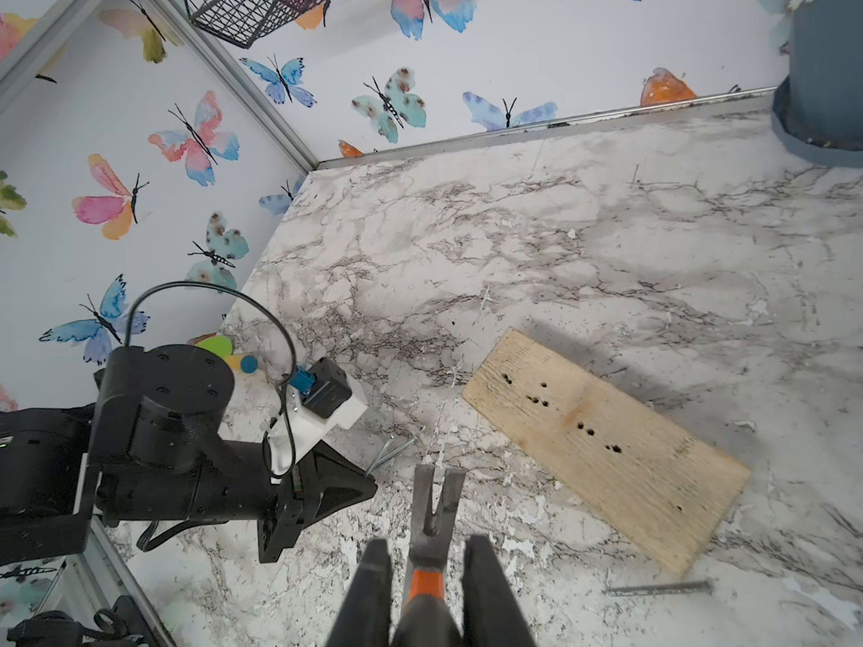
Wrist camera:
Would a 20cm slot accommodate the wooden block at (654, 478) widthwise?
Yes.
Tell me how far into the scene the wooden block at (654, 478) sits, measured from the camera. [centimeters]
27.0
